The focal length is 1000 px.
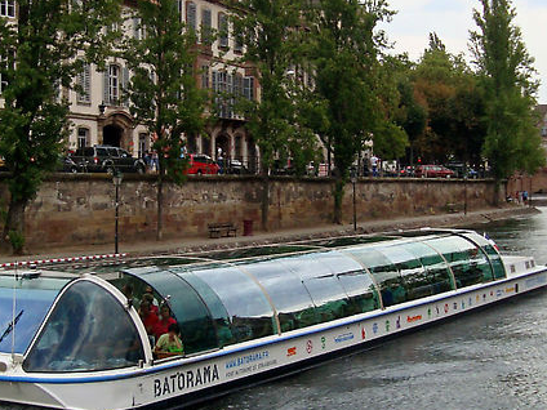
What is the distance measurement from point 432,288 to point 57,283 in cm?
1092

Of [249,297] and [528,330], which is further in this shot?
[528,330]

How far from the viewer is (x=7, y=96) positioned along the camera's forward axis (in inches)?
1227

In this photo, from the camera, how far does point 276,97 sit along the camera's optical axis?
151 feet

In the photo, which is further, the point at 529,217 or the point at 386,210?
the point at 529,217

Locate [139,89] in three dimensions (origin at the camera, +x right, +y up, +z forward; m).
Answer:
(-5.29, 4.58, 39.24)

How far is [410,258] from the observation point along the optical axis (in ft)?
73.1

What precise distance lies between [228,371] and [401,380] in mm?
3200

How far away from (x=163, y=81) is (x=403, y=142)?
18284 mm

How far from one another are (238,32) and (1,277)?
34.7 metres

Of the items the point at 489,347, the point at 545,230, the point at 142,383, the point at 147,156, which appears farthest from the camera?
the point at 545,230

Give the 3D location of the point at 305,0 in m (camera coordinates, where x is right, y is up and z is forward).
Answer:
(1.56, 10.15, 49.23)

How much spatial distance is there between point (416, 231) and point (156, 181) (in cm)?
1758

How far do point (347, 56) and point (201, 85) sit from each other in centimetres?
1080

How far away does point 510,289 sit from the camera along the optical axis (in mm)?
26357

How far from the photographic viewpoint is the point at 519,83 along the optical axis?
80.1 m

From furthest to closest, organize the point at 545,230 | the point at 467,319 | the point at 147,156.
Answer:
the point at 545,230
the point at 147,156
the point at 467,319

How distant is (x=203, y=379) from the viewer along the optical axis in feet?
47.4

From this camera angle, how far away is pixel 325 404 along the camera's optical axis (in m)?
14.9

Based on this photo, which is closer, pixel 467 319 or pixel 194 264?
pixel 194 264

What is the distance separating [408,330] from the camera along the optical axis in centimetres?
2084

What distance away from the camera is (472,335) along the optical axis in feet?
69.8

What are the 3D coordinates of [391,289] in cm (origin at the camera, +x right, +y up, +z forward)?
(244, -175, 2073)
